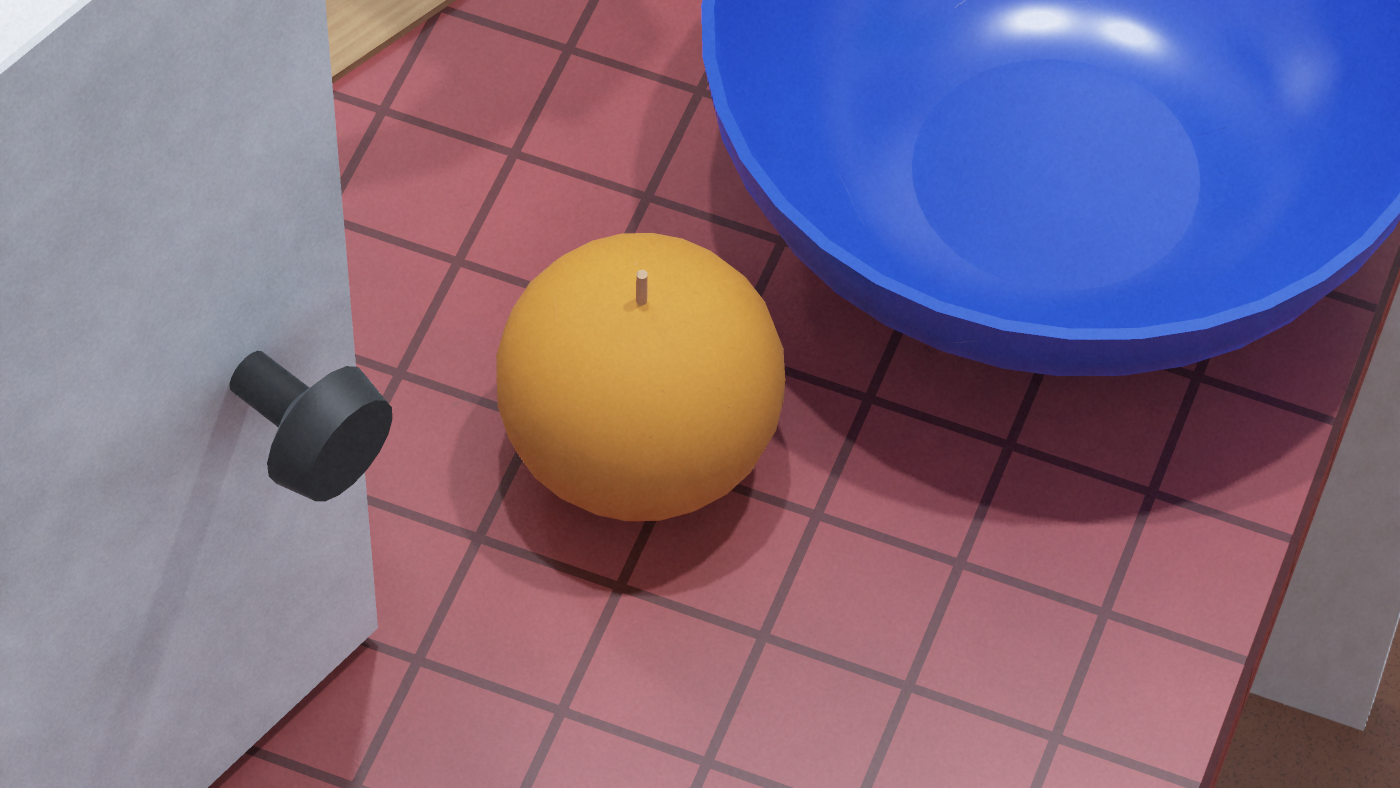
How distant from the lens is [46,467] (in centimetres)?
79.7

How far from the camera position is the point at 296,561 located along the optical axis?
2.982ft

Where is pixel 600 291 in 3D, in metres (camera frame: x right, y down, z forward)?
(-0.022, -0.023, 0.951)

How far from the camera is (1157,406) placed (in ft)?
3.311

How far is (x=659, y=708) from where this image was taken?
37.83 inches

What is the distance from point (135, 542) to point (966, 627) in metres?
0.218

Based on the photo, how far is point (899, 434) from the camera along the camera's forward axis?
1.003 metres

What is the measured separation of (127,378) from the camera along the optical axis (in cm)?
80.2

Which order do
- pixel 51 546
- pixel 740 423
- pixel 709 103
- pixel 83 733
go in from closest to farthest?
pixel 51 546, pixel 83 733, pixel 740 423, pixel 709 103

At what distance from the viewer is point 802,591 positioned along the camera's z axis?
97.9 centimetres

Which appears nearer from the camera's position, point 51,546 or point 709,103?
point 51,546

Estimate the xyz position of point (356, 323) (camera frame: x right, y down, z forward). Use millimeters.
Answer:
(-82, -17, 1018)

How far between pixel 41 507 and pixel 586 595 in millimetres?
200

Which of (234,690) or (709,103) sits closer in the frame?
(234,690)

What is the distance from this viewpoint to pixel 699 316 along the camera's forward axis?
949 mm

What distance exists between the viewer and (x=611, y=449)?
946 mm

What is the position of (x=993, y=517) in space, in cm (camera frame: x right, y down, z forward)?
(6.8, 2.9, 99.1)

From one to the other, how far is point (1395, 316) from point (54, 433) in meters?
1.070

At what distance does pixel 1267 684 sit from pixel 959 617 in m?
1.092

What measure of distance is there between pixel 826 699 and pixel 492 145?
6.88 inches

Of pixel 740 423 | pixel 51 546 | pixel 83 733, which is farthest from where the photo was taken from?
pixel 740 423

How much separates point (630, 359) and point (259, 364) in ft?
0.424
